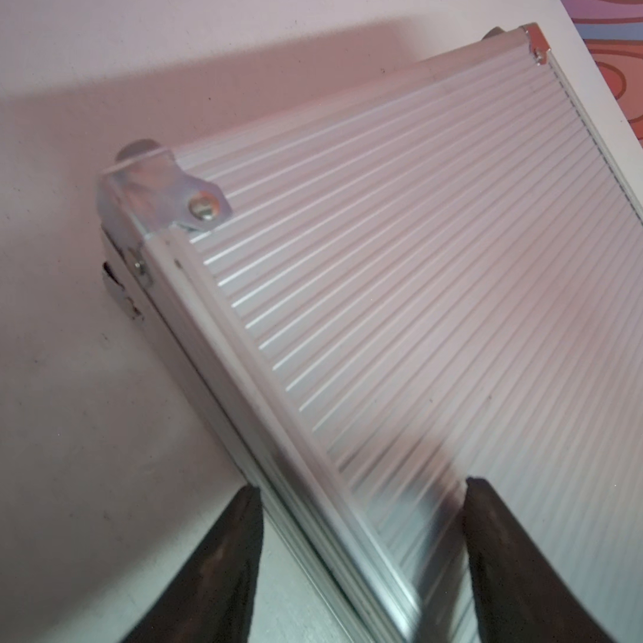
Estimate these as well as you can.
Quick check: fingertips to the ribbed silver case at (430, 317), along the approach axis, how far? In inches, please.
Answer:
~1.2 in
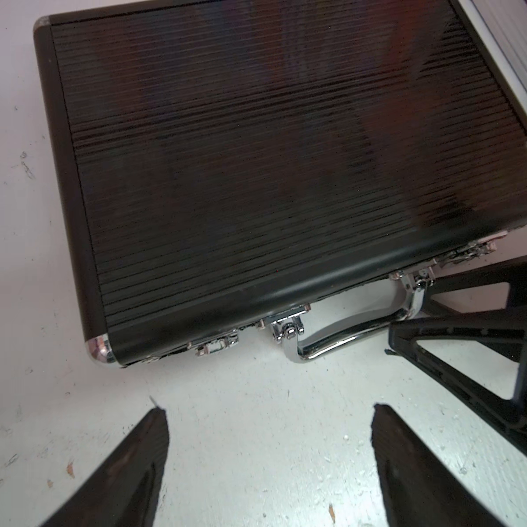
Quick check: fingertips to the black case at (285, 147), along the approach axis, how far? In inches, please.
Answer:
~4.9 in
